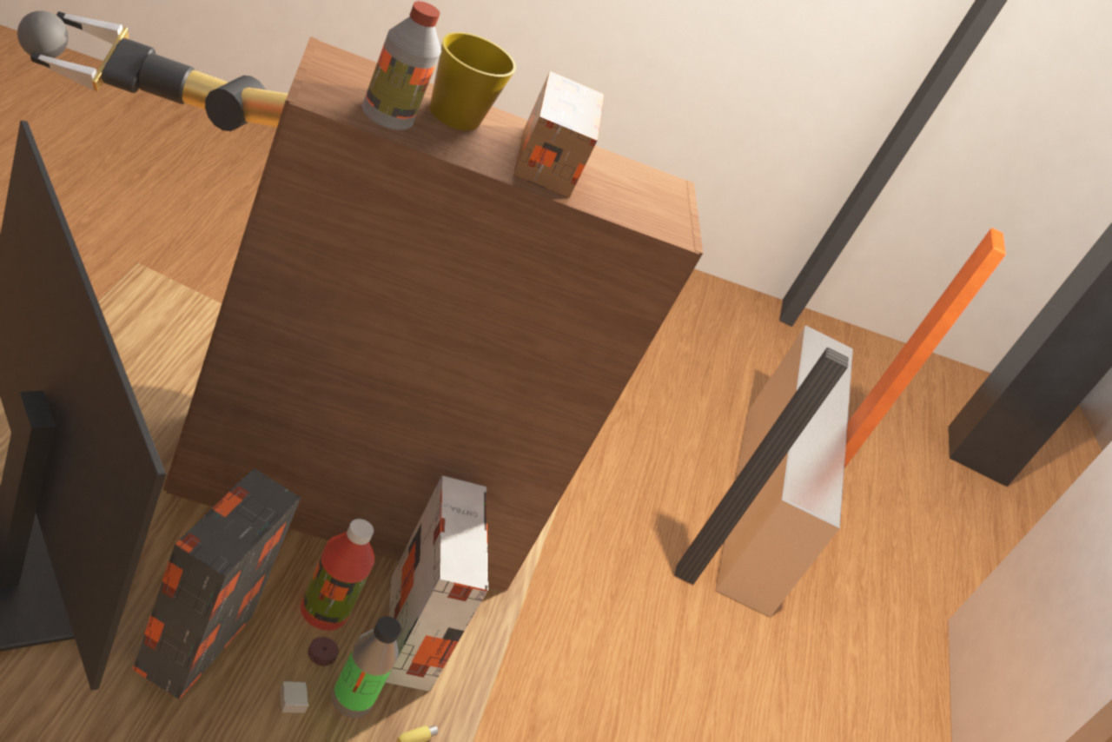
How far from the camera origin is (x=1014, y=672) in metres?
3.108

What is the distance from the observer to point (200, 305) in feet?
6.751

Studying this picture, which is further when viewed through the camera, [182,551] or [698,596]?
[698,596]

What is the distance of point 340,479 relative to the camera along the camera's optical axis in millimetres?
1730

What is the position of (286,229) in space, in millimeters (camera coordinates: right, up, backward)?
(-307, 161, -1490)

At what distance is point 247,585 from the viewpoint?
4.991 ft

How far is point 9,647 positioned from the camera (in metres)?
1.487

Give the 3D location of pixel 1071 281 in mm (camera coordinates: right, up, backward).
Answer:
(1556, 271, -3949)

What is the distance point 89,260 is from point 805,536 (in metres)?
1.913

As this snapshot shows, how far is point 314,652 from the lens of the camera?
1640 mm

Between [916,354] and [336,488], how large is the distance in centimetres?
190.8

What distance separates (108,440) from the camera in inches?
49.46

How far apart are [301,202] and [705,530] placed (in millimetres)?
1930

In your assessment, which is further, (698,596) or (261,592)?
(698,596)

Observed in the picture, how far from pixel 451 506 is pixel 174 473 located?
15.17 inches

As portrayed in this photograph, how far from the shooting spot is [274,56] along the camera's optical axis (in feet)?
13.114

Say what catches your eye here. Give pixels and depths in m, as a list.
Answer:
- ball (43,34): 1.792 m
- gear (323,651): 1.646 m
